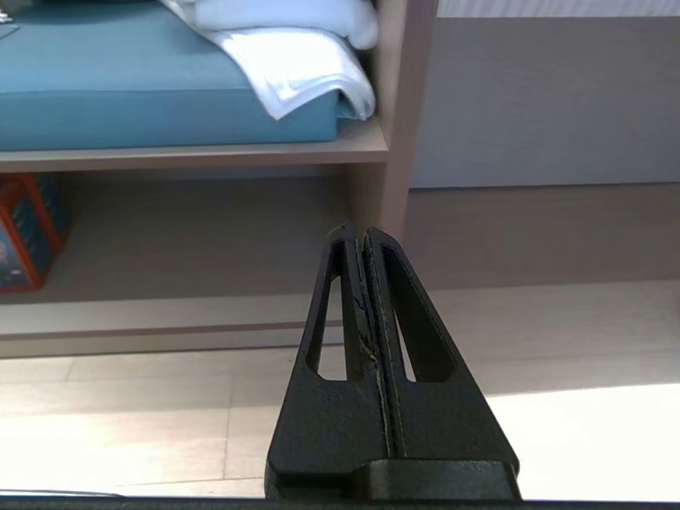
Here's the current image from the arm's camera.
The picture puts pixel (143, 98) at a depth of 58.2 centimetres.
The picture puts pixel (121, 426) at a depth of 76.5 centimetres.
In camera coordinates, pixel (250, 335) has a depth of 86.5 centimetres.
